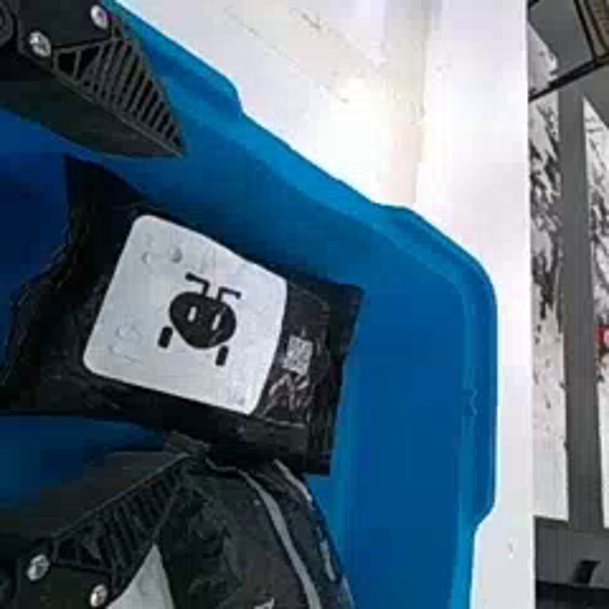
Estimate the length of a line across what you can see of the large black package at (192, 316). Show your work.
True size ~ 12.3 cm
Endpoints: (26, 285), (347, 346)
Size in the image = sqrt((347 - 26)**2 + (346 - 285)**2) = 327 px
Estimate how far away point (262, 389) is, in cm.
21.1
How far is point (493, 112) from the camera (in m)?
0.498
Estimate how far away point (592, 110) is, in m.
3.108
